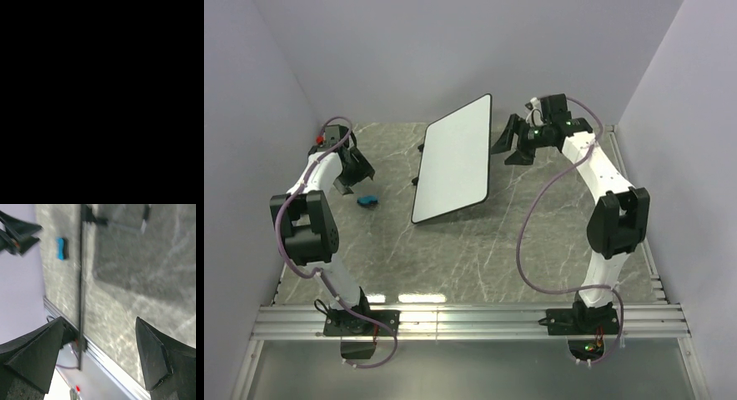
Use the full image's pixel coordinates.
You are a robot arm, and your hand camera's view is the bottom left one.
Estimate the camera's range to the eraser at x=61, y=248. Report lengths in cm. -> Somewhere near 52.2 centimeters.
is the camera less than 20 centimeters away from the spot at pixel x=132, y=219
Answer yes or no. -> No
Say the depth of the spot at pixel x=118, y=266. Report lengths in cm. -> Around 38.2 centimeters.
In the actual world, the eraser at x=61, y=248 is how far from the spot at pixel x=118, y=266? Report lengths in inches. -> Roughly 9.3 inches.
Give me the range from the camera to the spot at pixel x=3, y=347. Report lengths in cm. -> Looks like 8.2 centimeters.
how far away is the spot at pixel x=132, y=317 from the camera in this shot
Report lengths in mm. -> 399 millimeters, roughly.
